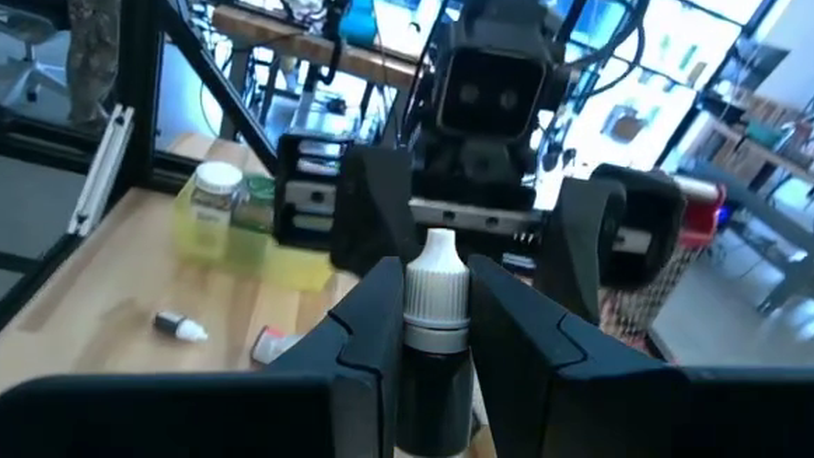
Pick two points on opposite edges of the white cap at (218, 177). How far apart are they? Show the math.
Actual span ≈ 4.4 cm
Edges: (195, 177), (241, 177)
Apparent span = 241 - 195 = 46 px
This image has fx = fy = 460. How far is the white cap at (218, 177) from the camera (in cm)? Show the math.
Distance from the camera = focal length · actual span / apparent span = 460 · 4.4 / 46 = 44.0 cm
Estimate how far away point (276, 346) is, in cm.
40.5
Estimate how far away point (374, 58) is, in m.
1.51
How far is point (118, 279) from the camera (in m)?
0.45
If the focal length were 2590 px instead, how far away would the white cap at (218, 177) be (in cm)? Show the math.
Distance from the camera = focal length · actual span / apparent span = 2590 · 4.4 / 46 = 247.7 cm
